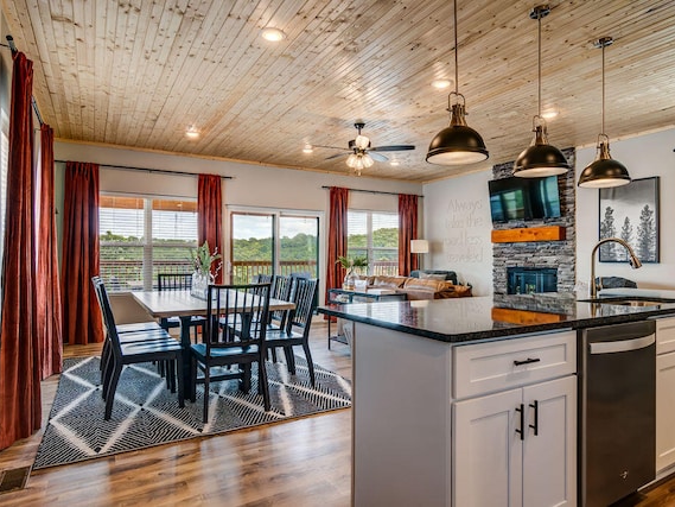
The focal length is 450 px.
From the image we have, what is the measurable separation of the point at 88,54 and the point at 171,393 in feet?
9.24

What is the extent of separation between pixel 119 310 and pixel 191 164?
7.88ft

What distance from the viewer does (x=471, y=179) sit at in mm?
8158

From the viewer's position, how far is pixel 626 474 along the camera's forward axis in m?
2.05

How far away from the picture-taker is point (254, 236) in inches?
298

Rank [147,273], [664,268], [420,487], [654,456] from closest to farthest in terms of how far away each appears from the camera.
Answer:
[420,487], [654,456], [664,268], [147,273]

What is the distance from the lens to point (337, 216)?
26.7ft

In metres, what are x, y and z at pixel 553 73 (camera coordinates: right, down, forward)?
(1.86, -1.55, 3.79)

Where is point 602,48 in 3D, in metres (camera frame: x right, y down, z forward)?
(1.99, -1.54, 3.30)

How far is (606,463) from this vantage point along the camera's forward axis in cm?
197

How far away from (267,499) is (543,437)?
1349 millimetres

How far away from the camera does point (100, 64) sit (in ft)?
12.3

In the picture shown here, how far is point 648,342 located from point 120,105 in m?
5.00

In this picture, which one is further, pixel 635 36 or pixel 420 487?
pixel 635 36

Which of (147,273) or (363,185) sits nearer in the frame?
(147,273)

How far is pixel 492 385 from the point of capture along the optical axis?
65.0 inches

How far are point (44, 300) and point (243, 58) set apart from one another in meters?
2.89

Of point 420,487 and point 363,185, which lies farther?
point 363,185

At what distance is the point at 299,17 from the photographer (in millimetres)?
2966

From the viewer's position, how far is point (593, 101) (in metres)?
4.46

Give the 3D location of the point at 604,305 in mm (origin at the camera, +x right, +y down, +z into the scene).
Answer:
(1472, 288, 2419)

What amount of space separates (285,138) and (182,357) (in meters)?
3.42

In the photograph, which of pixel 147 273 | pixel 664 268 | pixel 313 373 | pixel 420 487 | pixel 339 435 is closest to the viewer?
pixel 420 487
